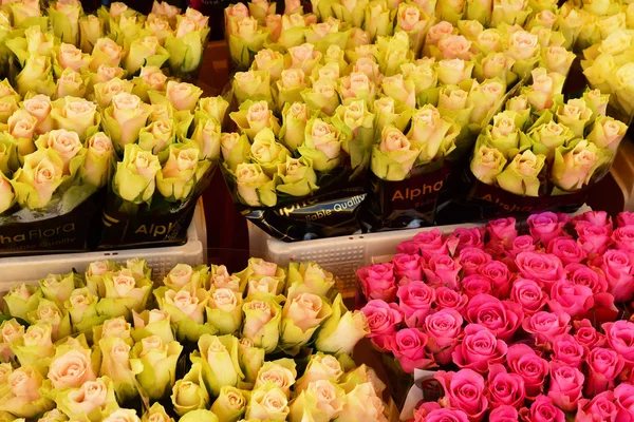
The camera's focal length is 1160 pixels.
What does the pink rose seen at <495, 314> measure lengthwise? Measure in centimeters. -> 5.2 cm
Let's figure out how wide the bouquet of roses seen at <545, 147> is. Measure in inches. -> 6.6 in
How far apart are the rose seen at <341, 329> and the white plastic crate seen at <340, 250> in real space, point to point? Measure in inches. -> 7.0 in
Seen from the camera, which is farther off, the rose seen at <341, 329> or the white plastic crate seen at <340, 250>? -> the white plastic crate
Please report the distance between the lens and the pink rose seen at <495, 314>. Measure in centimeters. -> 108.7 cm
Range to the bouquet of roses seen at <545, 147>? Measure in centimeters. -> 119.5 cm
